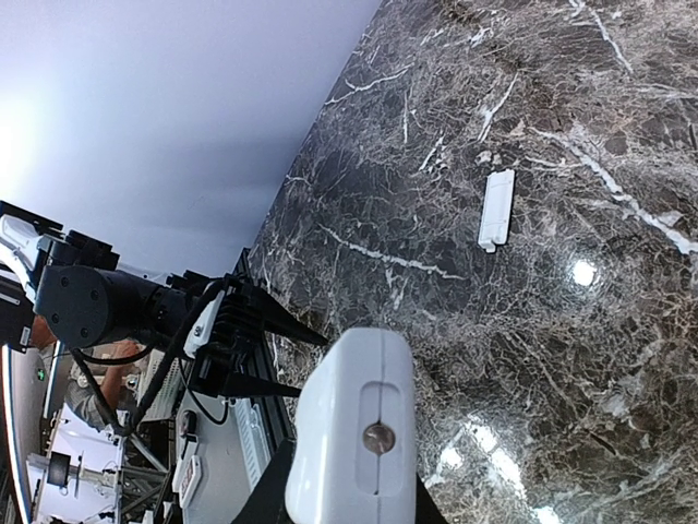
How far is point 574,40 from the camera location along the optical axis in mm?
211

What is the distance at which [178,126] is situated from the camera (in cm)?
64.8

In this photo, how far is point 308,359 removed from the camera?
0.401 m

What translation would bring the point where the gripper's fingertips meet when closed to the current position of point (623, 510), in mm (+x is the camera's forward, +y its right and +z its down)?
(15, 128, 60)

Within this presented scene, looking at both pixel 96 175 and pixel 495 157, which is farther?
pixel 96 175

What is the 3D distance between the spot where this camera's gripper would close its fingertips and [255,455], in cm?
40.3

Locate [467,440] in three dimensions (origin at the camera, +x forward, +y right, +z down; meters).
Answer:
(0.201, 0.078, 0.108)

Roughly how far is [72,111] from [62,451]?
3.444m

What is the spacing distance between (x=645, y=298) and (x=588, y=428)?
6.9 cm

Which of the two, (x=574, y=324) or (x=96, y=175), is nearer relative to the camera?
(x=574, y=324)

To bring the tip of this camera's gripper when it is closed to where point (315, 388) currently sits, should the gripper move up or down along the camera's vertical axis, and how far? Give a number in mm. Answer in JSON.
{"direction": "up", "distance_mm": 28}

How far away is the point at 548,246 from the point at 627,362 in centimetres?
8.6

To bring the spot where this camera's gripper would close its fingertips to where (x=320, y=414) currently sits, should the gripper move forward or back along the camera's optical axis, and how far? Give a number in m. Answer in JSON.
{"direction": "back", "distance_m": 0.033}

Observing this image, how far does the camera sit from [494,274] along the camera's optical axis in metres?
0.229

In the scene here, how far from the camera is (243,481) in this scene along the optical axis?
421 millimetres

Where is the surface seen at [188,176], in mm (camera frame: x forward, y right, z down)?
(694, -301, -173)

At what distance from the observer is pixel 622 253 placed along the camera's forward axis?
0.156 meters

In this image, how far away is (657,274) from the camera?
0.445ft

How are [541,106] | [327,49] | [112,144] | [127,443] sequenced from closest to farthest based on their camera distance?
[541,106]
[112,144]
[327,49]
[127,443]

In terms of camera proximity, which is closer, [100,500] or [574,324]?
[574,324]

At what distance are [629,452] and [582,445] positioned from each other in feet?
0.084

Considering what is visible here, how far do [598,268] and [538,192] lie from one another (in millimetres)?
70

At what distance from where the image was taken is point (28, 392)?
3654mm

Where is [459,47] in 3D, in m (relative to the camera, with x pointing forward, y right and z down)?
(0.342, 0.130, -0.231)

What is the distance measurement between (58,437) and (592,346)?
417.2cm

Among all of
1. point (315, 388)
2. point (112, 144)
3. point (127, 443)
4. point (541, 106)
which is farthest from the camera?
point (127, 443)

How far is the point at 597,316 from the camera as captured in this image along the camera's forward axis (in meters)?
0.159
